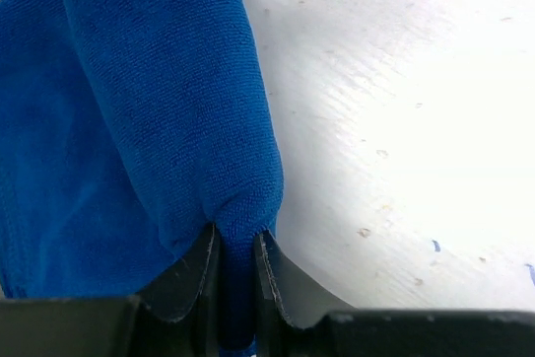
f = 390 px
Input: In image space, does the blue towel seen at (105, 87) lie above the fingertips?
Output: Yes.
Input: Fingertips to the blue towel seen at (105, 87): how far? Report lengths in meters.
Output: Approx. 0.074 m.
